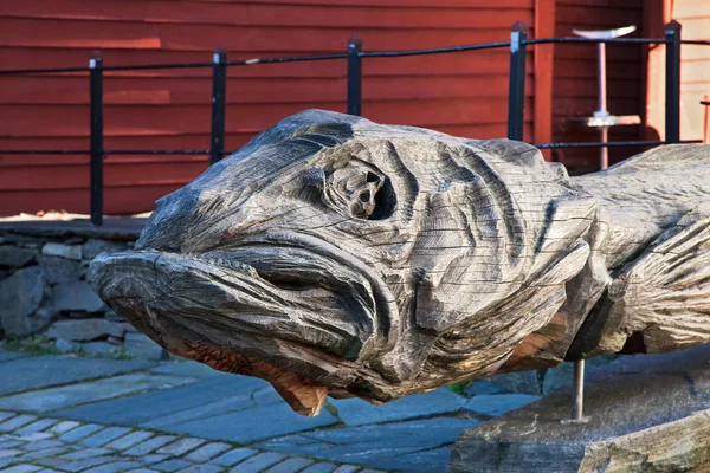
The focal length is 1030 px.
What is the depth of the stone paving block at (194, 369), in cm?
530.1
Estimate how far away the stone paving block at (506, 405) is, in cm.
438.3
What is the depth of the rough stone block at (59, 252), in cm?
590.6
